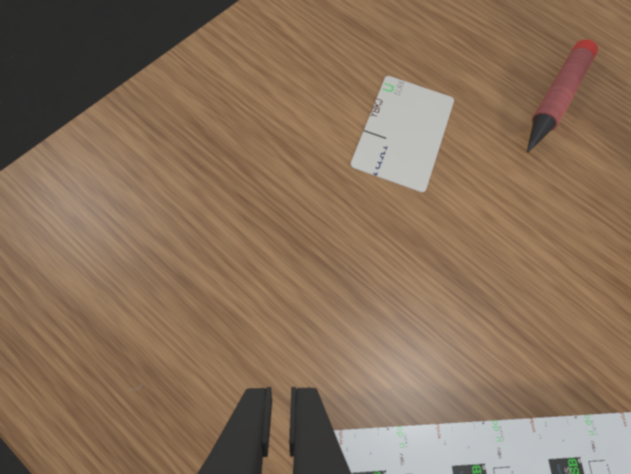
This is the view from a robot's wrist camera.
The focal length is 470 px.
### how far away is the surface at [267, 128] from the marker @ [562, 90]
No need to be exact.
approx 21 centimetres

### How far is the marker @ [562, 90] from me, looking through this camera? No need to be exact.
Estimated at 33 centimetres.

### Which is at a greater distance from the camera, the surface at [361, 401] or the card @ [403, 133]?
The card @ [403, 133] is further.

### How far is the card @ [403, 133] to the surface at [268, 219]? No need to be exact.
Just about 12 centimetres.

